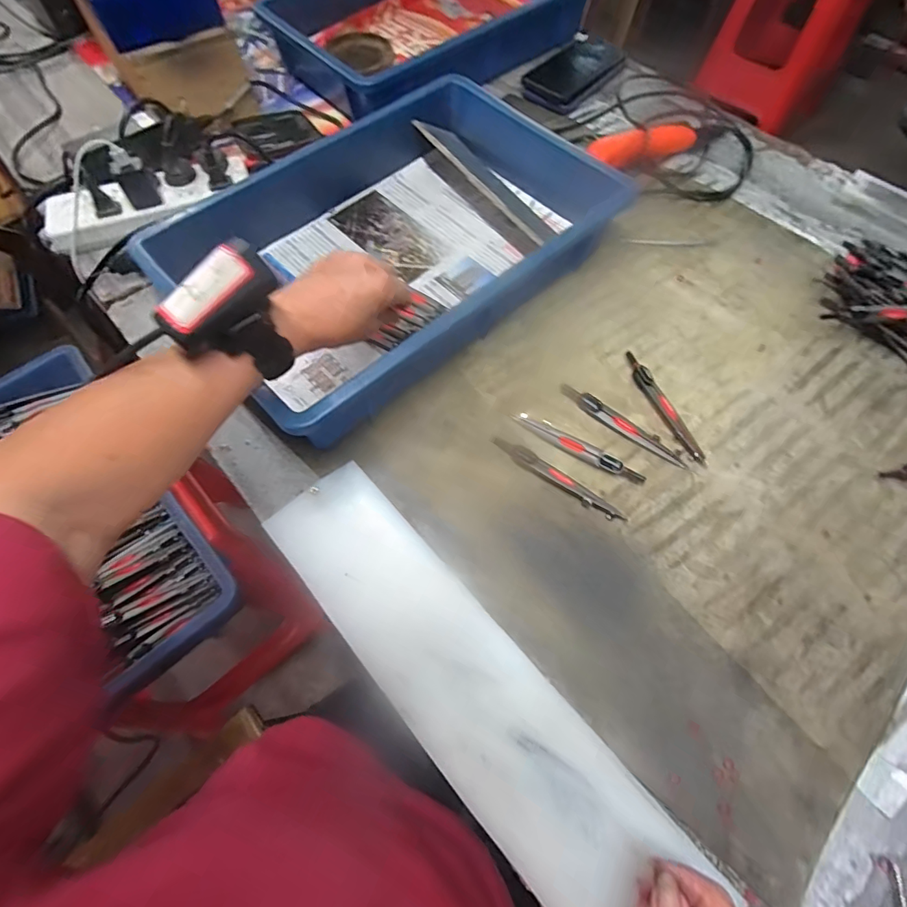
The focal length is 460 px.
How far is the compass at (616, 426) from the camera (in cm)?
43.7
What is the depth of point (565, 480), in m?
0.408
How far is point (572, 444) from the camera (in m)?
0.422
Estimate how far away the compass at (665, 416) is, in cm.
44.7
